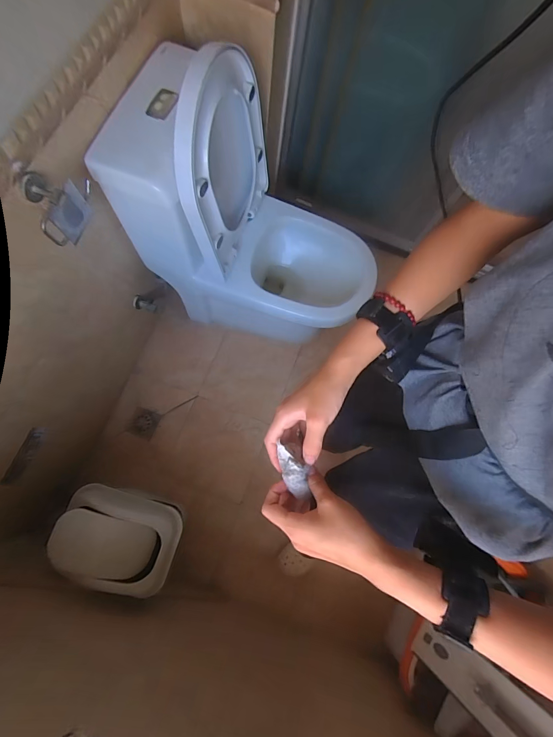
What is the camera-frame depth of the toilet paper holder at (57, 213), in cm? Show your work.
Edges: (23, 171), (76, 244)
Physical size across the view ≈ 16.8 cm
Apparent size = √((76 - 23)² + (244 - 171)²) = 90 px
Focal length ≈ 340 px
Distance from the camera = focal length · physical size / apparent size = 340 · 16.8 / 90 = 63.5 cm
